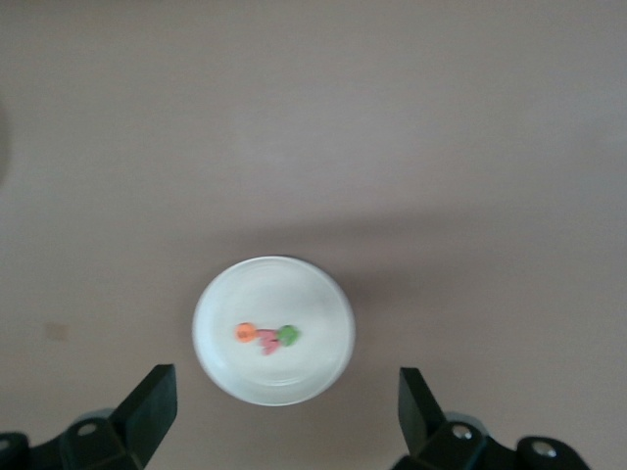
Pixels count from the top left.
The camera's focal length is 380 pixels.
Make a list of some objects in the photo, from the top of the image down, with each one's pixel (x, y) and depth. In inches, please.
1. white plate: [267, 330], 19.4 in
2. orange candy: [245, 332], 19.4 in
3. green candy: [287, 335], 19.5 in

